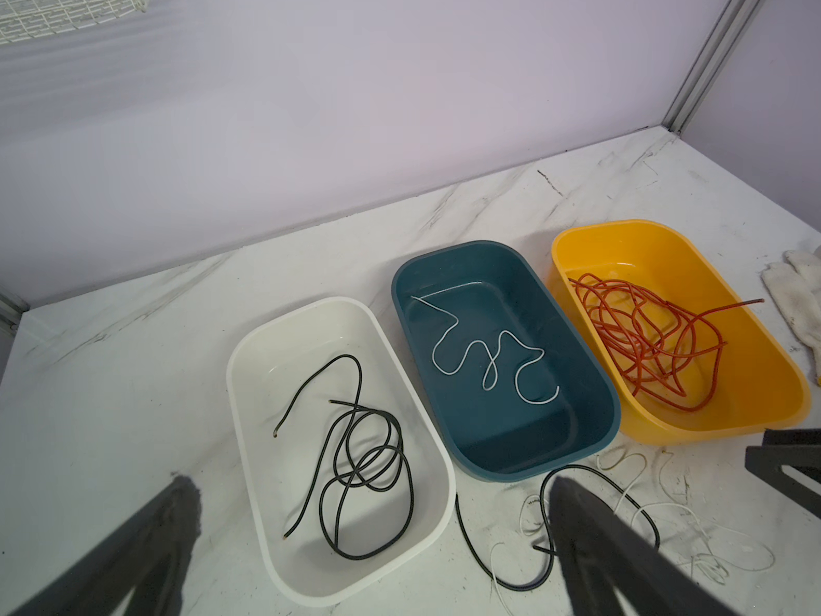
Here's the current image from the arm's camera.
- Looking at this frame, how far are the fingertips from the blue tray at (x=509, y=439)? In centimeters, please. Just the number.
= 31.0
- Please tell me the depth of the white tray at (x=284, y=351) as seen from the camera. In centimeters, please. Just the number.
= 41.4
- Align with the white tray at (x=284, y=351): left or right?
= left
